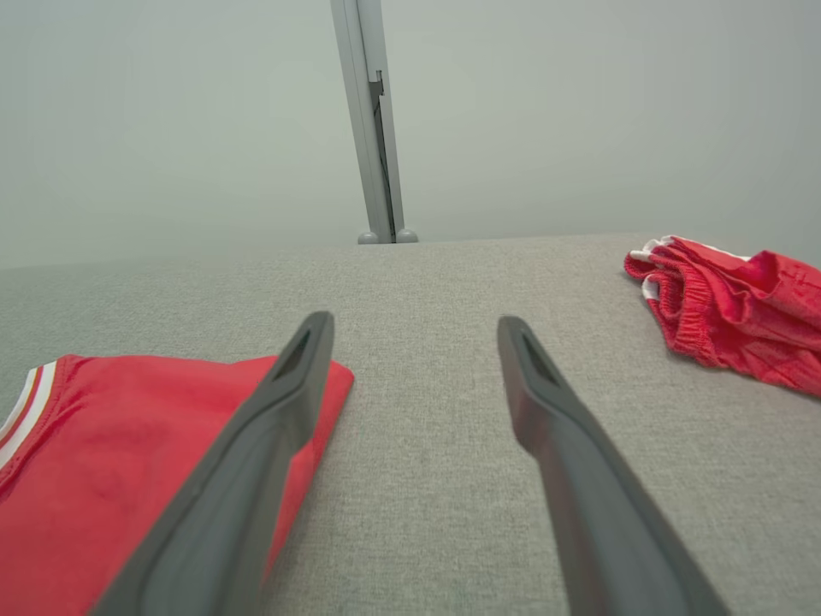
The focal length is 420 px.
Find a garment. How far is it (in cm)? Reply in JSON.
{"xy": [754, 313], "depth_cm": 24.5}
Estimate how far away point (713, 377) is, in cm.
26.6
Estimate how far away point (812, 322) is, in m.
0.235
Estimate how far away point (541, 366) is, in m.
0.092
